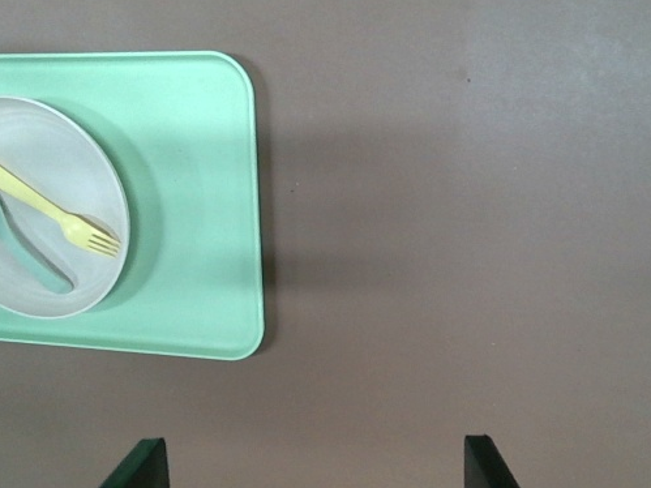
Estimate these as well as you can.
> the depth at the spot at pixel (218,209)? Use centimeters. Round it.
44 cm.
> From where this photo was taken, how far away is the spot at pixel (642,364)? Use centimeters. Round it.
40 cm.
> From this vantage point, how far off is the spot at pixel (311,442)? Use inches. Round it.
19 in.
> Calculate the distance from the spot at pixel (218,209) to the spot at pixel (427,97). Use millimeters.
196 mm.
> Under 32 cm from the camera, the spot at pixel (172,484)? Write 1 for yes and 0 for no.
0
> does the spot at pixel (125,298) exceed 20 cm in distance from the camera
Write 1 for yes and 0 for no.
1
